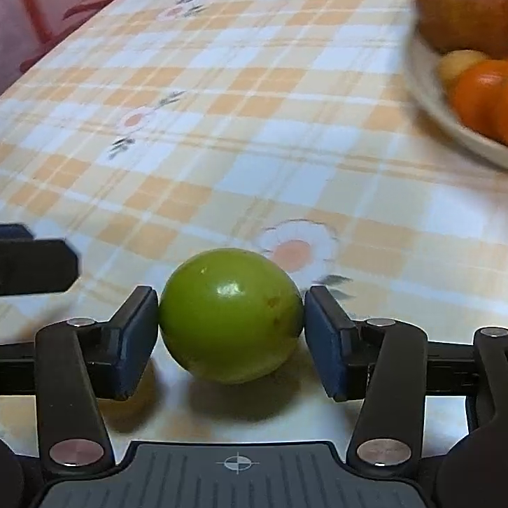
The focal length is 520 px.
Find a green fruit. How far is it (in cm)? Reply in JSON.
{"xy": [229, 311], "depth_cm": 13.3}
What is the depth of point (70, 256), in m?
0.169
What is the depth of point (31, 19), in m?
0.659
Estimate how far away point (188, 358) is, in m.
0.138
